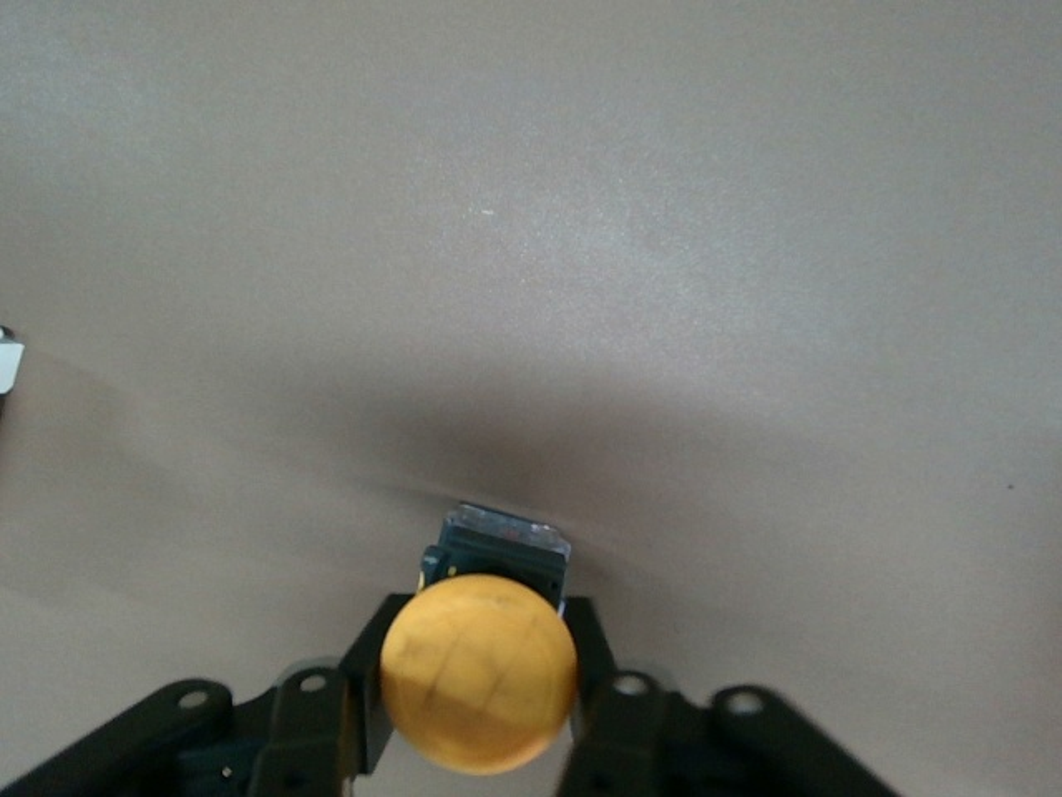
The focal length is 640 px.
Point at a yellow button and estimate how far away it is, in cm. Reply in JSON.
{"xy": [477, 656], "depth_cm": 12.5}
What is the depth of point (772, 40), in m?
0.18
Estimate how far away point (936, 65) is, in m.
0.18
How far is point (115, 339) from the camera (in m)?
0.20
